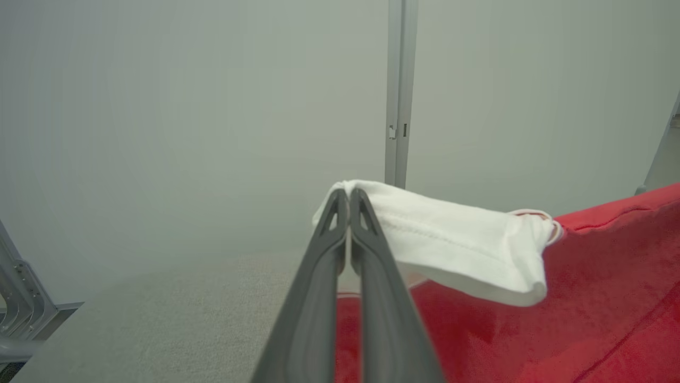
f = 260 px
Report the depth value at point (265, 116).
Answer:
Looks like 23.8 inches.
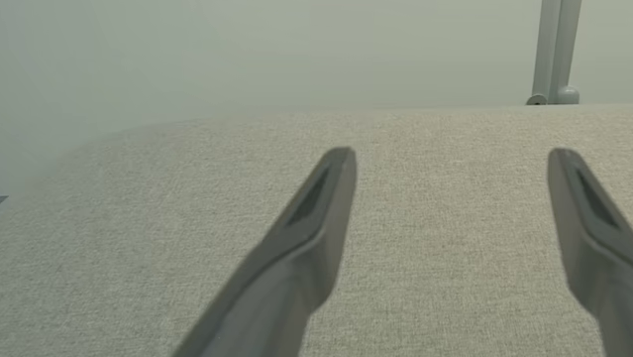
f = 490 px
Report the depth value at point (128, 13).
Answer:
Looks like 30.5 inches.
